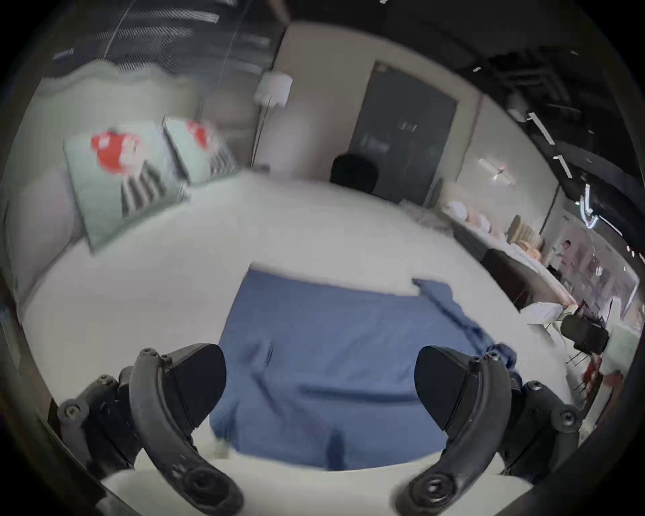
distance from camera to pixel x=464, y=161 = 232.7 centimeters.
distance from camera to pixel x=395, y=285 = 45.2 centimeters.
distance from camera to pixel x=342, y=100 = 203.2 centimeters.
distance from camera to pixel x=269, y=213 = 62.4 centimeters.
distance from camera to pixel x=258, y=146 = 231.2 centimeters.
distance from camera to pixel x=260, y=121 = 212.2 centimeters.
